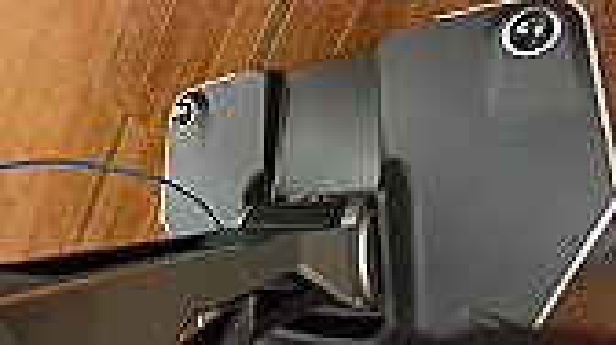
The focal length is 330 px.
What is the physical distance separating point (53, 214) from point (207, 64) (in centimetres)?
95.0

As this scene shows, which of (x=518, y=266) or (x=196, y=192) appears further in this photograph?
(x=196, y=192)

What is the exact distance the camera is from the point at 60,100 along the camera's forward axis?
1.300 metres

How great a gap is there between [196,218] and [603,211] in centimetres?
53.8

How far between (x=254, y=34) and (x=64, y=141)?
0.941 meters

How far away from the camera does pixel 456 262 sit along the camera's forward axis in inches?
14.63

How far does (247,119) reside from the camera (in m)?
0.547

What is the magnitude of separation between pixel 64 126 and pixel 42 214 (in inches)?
15.28

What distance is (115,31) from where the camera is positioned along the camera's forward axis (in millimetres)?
1154

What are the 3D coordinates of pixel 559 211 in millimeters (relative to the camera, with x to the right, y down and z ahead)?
(261, 40, 341)

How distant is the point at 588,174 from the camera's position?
0.334m

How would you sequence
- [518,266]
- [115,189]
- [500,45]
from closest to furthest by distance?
[518,266]
[500,45]
[115,189]

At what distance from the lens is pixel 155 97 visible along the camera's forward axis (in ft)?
3.530

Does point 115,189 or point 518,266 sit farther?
point 115,189

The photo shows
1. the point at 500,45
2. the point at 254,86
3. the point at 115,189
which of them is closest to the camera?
the point at 500,45

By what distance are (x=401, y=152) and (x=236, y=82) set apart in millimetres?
316

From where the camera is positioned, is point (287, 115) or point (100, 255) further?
point (287, 115)

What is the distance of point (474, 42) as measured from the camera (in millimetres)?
404

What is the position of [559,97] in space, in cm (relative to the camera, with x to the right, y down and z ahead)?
(27.1, -8.1, 35.5)

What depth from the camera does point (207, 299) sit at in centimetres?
19.2

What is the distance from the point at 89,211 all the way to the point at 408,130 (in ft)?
4.121

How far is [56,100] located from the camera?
130.9 cm

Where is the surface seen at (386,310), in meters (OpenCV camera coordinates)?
(0.090, 0.154, 0.371)
